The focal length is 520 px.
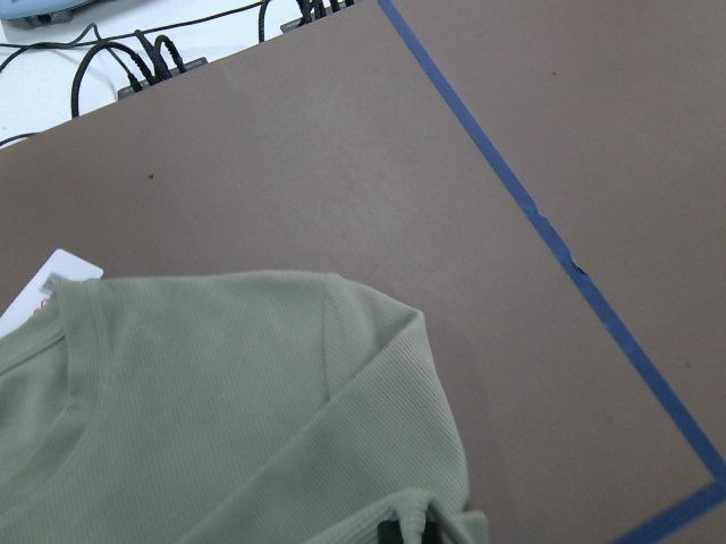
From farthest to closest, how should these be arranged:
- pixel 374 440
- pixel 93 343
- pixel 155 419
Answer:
pixel 93 343 → pixel 155 419 → pixel 374 440

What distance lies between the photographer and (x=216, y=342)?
0.960 feet

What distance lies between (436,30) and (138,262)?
256 mm

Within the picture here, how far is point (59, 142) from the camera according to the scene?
0.36 metres

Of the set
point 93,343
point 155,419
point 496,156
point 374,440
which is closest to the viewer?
point 374,440

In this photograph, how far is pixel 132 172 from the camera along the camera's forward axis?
34.3cm

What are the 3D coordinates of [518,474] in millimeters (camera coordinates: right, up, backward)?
(75, -99, -254)

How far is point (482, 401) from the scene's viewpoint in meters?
0.27

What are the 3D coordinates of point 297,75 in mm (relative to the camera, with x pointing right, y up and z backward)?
(-46, 136, -365)

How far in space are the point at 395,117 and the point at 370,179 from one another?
50 millimetres

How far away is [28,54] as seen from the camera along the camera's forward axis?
0.54 m

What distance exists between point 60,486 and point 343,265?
7.32 inches

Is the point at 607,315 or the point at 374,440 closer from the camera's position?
the point at 374,440

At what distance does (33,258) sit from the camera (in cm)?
32.2

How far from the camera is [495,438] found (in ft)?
0.86

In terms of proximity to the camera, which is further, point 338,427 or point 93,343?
point 93,343

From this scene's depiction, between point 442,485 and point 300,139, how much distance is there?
8.87 inches

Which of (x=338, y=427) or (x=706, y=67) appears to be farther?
(x=706, y=67)

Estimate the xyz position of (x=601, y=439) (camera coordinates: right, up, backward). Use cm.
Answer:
(11.7, -8.3, -25.8)

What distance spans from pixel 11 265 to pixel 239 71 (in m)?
0.20

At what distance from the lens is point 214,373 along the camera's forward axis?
28.5 centimetres

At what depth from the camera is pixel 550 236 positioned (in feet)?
0.99

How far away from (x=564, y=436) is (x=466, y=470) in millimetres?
56
